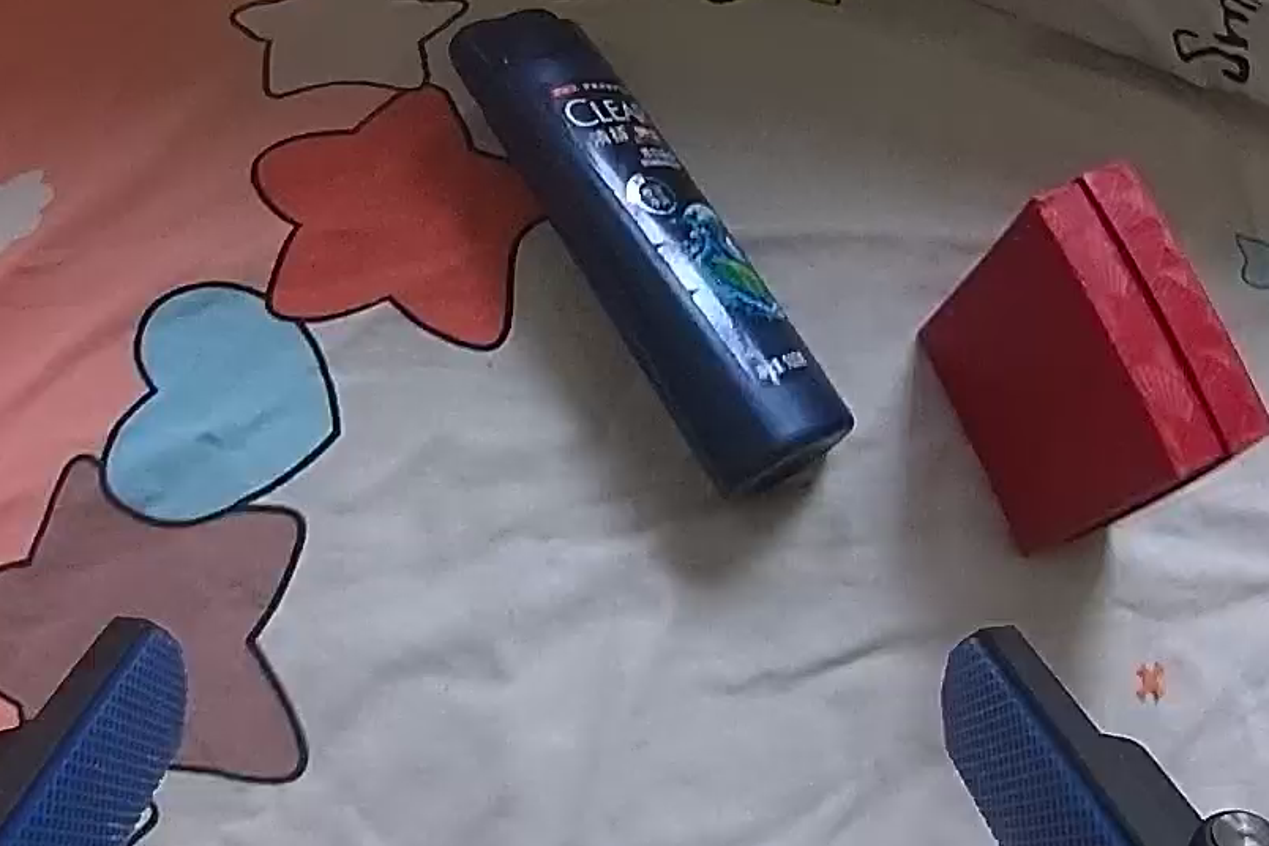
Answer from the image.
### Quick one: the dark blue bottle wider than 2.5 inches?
No.

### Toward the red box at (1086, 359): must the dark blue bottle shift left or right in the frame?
right

